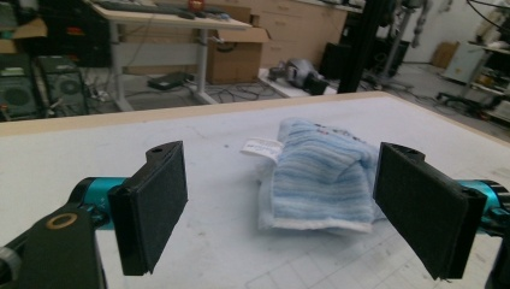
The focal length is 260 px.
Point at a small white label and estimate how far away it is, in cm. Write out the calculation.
Position in the image: (261, 147)
Opposite edges: (247, 142), (279, 153)
Span in pixels = √((279 - 247)² + (153 - 142)²) = 34 px
True span ≈ 3.1 cm
Distance = focal length × true span / span in pixels = 260 × 3.1 / 34 = 23.7 cm
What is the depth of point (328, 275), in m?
0.202
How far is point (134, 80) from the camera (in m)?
2.258
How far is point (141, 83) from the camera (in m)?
2.213
